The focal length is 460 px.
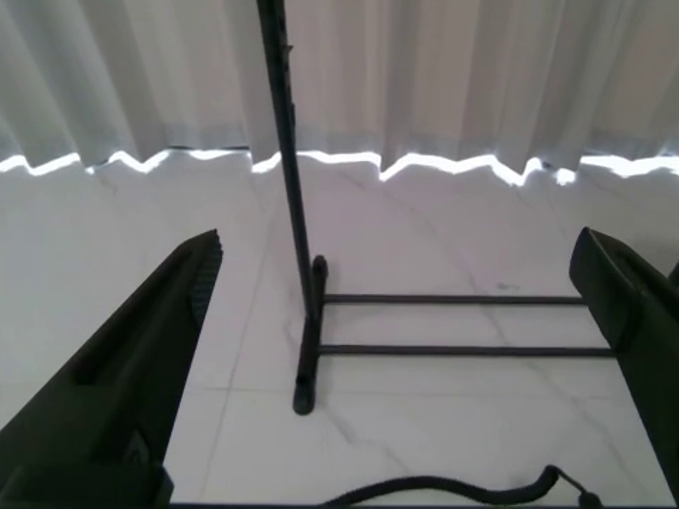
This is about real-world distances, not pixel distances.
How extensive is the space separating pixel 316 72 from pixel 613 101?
892 mm

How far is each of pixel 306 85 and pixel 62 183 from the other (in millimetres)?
830

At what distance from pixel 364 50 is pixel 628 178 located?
93.7cm

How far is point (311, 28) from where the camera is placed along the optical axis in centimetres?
126.4

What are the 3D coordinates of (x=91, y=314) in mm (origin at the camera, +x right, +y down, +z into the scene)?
(-572, 140, 1073)

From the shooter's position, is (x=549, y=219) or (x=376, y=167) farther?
(x=376, y=167)

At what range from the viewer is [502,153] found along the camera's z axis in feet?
4.699

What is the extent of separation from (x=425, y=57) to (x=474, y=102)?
202 millimetres

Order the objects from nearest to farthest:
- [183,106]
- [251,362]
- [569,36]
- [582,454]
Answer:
[582,454]
[251,362]
[569,36]
[183,106]

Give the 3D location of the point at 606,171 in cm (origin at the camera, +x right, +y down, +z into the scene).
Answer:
(87.8, -27.1, 144.2)

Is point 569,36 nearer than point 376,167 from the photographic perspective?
Yes

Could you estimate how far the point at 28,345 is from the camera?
1013 mm

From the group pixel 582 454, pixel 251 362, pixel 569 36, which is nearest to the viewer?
pixel 582 454

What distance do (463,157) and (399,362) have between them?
796mm

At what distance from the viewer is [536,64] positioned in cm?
122.8

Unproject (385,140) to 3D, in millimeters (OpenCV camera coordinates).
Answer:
(147, -352, 1404)

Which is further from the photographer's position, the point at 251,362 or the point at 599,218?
the point at 599,218

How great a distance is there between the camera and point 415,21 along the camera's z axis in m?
1.229

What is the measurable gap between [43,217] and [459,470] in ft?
4.246

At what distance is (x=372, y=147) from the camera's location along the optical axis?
1.478 m

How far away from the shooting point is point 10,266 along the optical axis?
1.195m

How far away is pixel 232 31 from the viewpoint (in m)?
1.250

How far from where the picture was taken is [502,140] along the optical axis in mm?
1411
